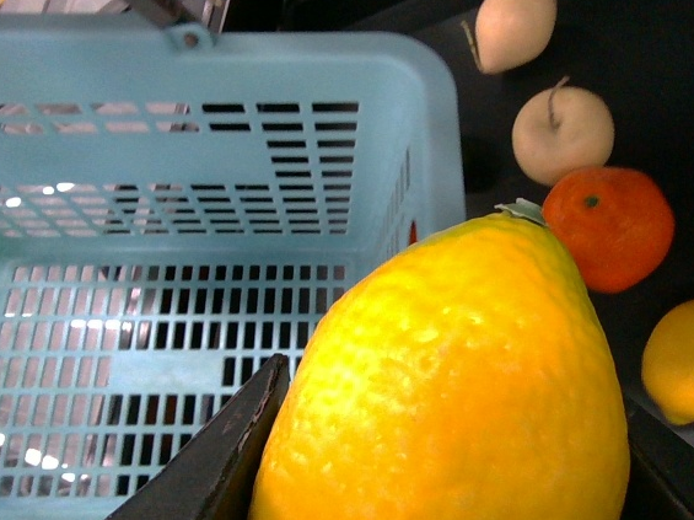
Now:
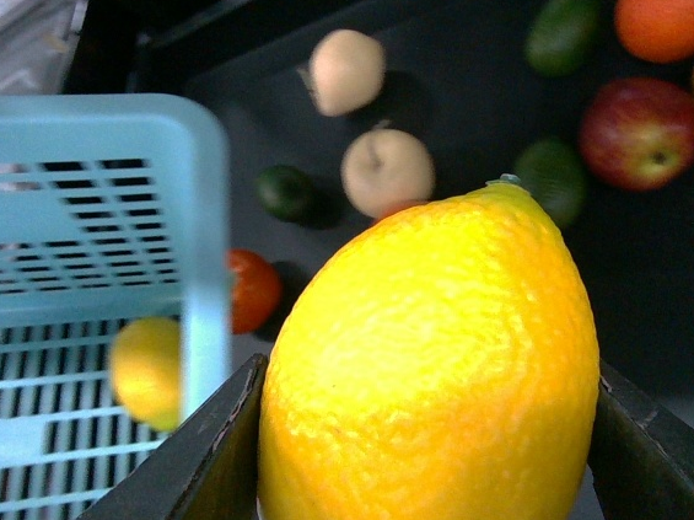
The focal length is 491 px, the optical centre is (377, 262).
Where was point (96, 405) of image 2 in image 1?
[265, 345]
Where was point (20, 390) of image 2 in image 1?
[198, 328]
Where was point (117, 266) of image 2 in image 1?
[295, 215]
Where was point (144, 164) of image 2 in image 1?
[359, 108]
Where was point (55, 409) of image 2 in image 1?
[227, 346]
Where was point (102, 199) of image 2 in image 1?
[305, 144]
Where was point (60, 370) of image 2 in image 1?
[233, 313]
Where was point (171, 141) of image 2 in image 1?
[393, 84]
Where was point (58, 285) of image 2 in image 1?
[236, 228]
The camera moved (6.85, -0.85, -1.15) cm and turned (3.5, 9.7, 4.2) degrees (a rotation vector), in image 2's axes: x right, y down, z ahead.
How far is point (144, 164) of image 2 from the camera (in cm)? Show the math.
Match in image 1: (359, 108)
Lens distortion: small
Without the rotation = (359, 108) rotated by (-3.5, -9.7, -4.2) degrees = (265, 142)
Shift in x = 265 − 144 = 121 px
Pixels from centre = 265 − 377 = -112 px
Depth = (focal length × move right − pixels from centre × move ahead) / shift = (491 × 6.85 − (-112) × (-1.15)) / 121 = (3363.35 − 128.8) / 121 = 3234.55 / 121 = 26.7 cm
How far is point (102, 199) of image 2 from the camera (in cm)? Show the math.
Match in image 1: (305, 144)
Lens distortion: small
Without the rotation = (305, 144) rotated by (-3.5, -9.7, -4.2) degrees = (211, 180)
Shift in x = 211 − 102 = 109 px
Pixels from centre = 211 − 377 = -166 px
Depth = (focal length × move right − pixels from centre × move ahead) / shift = (491 × 6.85 − (-166) × (-1.15)) / 109 = (3363.35 − 190.9) / 109 = 3172.45 / 109 = 29.1 cm
